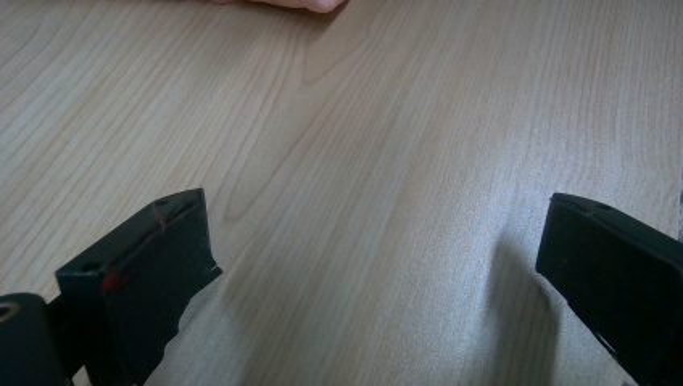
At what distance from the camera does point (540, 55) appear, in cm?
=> 13.2cm
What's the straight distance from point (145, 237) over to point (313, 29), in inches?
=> 4.4in
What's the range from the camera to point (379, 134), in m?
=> 0.122m
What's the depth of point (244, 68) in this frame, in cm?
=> 13.9cm
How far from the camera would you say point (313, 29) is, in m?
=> 0.145m
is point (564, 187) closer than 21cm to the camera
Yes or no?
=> Yes
